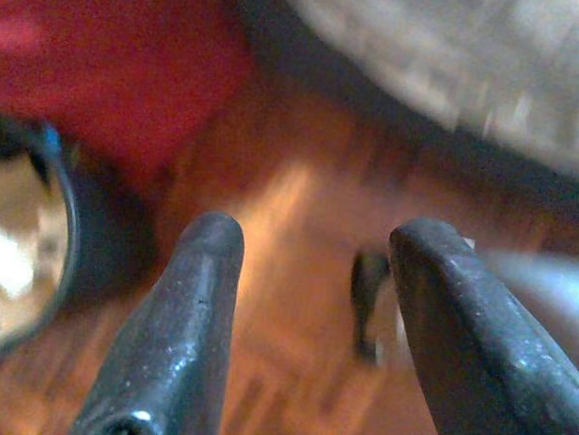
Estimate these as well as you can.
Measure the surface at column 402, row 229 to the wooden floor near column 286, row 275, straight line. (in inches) 23.6
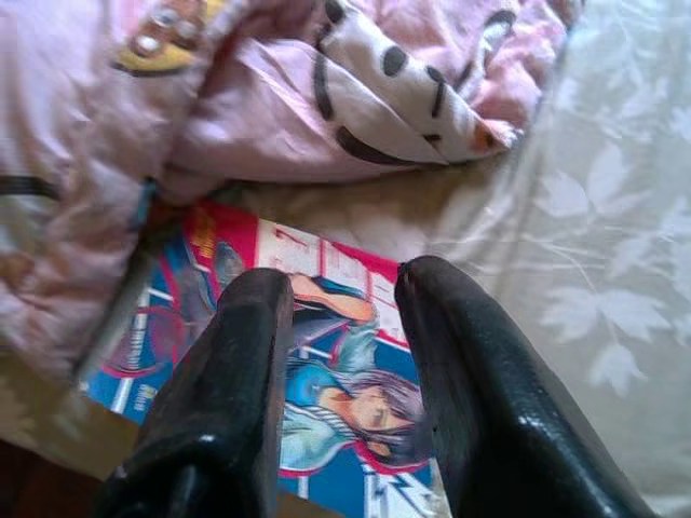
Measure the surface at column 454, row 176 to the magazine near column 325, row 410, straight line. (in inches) 7.1
